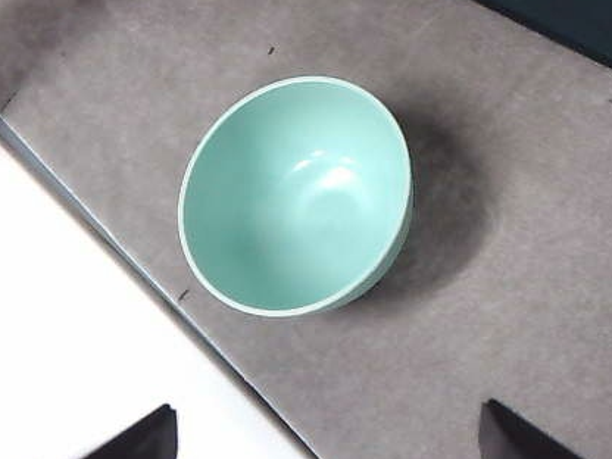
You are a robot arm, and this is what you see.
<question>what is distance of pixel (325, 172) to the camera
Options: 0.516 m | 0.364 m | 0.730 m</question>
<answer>0.364 m</answer>
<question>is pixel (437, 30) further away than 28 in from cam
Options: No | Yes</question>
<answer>No</answer>
